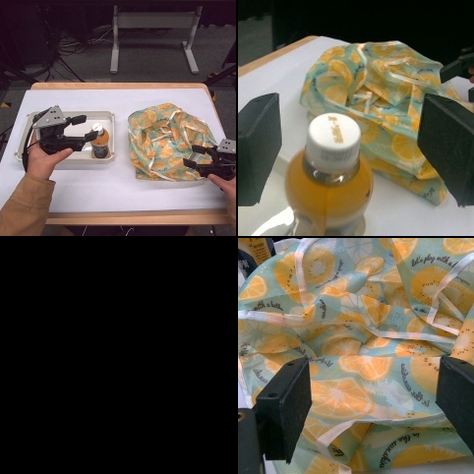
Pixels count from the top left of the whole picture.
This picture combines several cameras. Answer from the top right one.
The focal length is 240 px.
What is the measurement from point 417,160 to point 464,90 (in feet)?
1.047

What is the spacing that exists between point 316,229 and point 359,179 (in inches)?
1.71

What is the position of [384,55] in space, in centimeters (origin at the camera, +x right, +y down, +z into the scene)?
(5.1, -11.5, 44.3)

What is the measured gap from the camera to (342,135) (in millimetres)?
129

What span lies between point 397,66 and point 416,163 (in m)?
0.241

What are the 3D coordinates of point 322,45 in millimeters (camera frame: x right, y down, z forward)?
(-90, -190, 620)

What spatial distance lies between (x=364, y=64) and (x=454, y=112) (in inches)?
11.92

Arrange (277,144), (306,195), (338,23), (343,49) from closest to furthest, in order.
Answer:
(277,144) < (306,195) < (343,49) < (338,23)

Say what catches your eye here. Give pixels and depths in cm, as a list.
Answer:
- white cap [334,135]: 12.8 cm
- bottle [328,189]: 13.7 cm

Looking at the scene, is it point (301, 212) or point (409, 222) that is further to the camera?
point (409, 222)

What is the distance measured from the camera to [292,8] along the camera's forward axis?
1.451 meters

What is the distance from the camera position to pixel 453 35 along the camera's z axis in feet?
3.753

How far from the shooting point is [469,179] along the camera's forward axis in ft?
0.269

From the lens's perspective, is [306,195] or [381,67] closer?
[306,195]

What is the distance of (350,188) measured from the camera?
0.141 m

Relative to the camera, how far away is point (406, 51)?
458mm

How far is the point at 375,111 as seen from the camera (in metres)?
0.416

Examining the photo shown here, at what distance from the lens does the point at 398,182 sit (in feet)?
1.011
